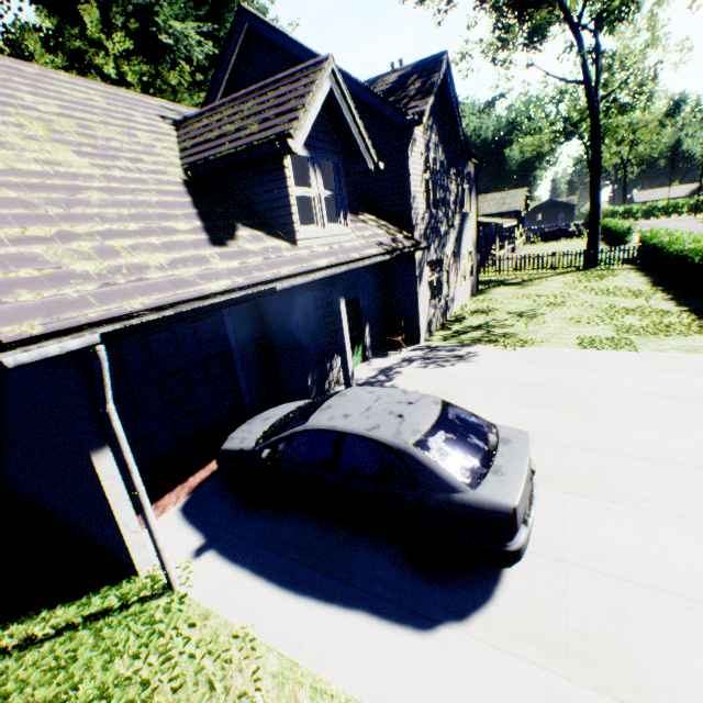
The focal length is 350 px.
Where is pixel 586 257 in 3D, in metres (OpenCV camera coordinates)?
(15.51, -6.21, 23.25)

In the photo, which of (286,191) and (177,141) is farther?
(177,141)

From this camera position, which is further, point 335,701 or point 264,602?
point 264,602

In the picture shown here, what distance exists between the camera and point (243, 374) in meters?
8.65

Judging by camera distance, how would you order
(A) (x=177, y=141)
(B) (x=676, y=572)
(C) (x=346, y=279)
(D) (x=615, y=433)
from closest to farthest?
(B) (x=676, y=572) < (D) (x=615, y=433) < (A) (x=177, y=141) < (C) (x=346, y=279)

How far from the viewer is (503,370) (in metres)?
9.47

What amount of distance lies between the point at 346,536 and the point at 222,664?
6.23 feet

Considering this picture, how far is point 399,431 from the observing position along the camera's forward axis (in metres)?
4.32

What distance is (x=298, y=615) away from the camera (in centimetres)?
391

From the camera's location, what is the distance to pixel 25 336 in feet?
9.61

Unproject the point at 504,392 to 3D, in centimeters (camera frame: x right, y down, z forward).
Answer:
(361, 97, 827)

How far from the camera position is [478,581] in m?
4.02

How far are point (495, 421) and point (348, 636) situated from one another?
4.85m

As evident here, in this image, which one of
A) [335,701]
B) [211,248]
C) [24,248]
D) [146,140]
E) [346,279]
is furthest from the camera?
[346,279]

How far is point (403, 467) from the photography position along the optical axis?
4.09 metres

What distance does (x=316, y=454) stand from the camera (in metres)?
4.71

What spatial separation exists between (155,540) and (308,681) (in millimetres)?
2253

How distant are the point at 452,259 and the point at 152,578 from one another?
14.7 metres

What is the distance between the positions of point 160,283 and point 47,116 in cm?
442

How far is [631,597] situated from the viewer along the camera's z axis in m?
3.67

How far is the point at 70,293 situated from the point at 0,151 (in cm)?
292

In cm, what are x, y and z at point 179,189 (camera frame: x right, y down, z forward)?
(-299, -282, 611)

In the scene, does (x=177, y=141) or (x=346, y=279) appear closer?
(x=177, y=141)
